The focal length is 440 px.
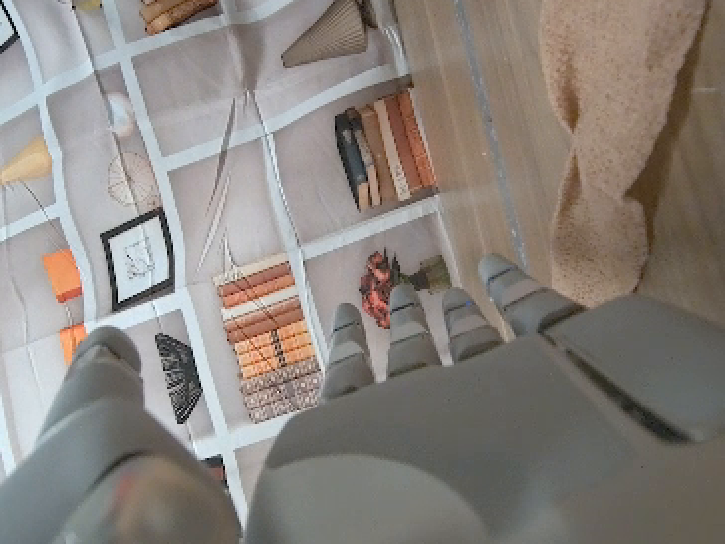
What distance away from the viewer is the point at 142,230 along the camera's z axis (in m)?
0.593

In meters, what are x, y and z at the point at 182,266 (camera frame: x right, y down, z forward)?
(-0.243, -0.008, 0.583)

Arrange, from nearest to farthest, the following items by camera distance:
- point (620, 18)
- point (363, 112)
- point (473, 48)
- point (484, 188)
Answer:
point (620, 18) < point (473, 48) < point (484, 188) < point (363, 112)

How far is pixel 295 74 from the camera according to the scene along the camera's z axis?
589mm

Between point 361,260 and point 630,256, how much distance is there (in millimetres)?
424

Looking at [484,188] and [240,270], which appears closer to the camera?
[484,188]

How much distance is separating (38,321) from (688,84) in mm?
723

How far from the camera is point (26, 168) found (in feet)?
1.960

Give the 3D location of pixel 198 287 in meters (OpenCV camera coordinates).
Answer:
(-0.220, 0.019, 0.580)

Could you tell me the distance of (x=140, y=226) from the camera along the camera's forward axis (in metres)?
0.593

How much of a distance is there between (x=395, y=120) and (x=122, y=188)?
380 millimetres

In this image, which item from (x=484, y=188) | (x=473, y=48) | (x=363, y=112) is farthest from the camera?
(x=363, y=112)

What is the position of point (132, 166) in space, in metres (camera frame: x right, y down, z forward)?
(-0.316, -0.133, 0.586)

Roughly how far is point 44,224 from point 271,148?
333mm

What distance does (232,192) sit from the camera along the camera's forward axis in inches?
23.10

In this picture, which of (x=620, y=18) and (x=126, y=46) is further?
(x=126, y=46)

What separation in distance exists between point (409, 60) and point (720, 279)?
0.490 meters

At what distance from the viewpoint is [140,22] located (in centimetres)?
57.9

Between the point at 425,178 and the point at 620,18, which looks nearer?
the point at 620,18

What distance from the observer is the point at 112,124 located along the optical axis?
1.905ft

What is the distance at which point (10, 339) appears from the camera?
595 millimetres

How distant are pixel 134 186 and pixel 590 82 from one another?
23.04 inches

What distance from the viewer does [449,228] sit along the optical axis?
21.47 inches
